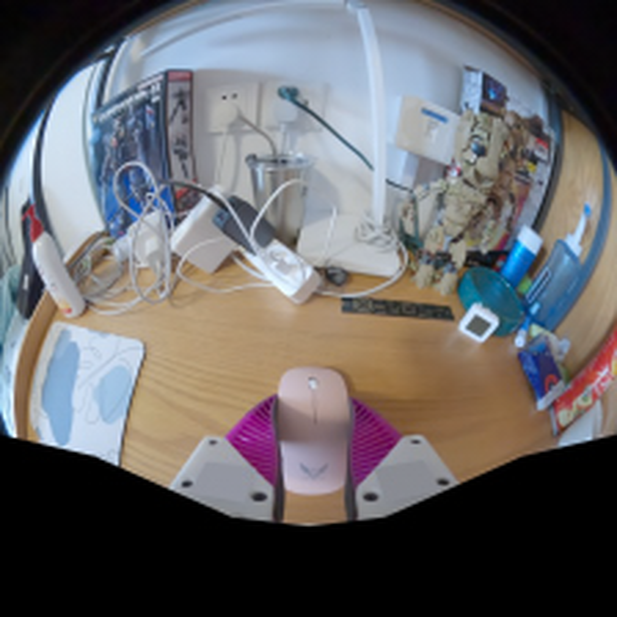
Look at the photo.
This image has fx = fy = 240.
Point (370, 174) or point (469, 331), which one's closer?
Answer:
Point (469, 331).
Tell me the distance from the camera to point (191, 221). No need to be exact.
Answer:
245 millimeters.
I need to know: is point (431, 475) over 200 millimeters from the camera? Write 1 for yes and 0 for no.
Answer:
0
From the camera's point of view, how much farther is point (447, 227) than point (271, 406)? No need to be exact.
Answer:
131 millimeters.
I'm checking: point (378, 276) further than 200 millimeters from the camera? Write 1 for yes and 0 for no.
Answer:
1
